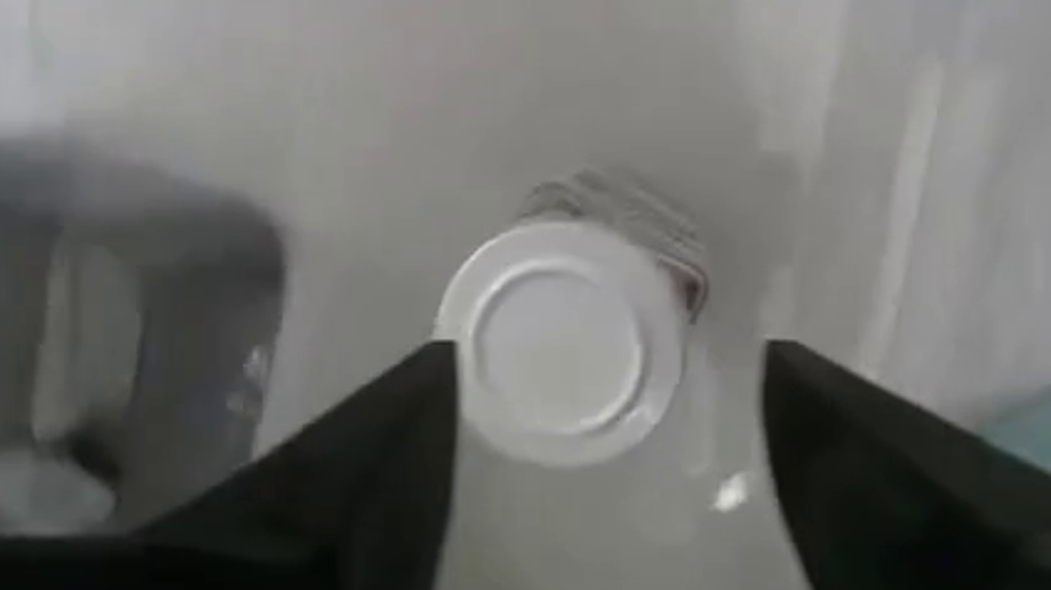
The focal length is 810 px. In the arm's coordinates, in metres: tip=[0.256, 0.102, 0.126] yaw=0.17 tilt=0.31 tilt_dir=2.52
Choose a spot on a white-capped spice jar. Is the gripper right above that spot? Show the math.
White-capped spice jar: at (546, 340)
Spot straight below the gripper: (642, 338)
Gap right in the image ≈ -0.016 m
Gap up in the image ≈ -0.001 m
Image right, in the arm's axes = (cos(yaw), sin(yaw)) = (cos(0.17), sin(0.17)) = (0.986, 0.169)
Image up, in the arm's axes = (-sin(yaw), cos(yaw)) = (-0.169, 0.986)
Move = gap right × image right + gap up × image up = -0.016 × (0.986, 0.169) + (-0.001) × (-0.169, 0.986) = (-0.016, -0.004) m
Goal = tip + move = (0.256, 0.102) + (-0.016, -0.004) = (0.240, 0.098) m
Length of the move = √((-0.016)² + (-0.004)²) = 0.016 m
Lined up (within 0.02 m)? 0.016 < 0.02, so yes
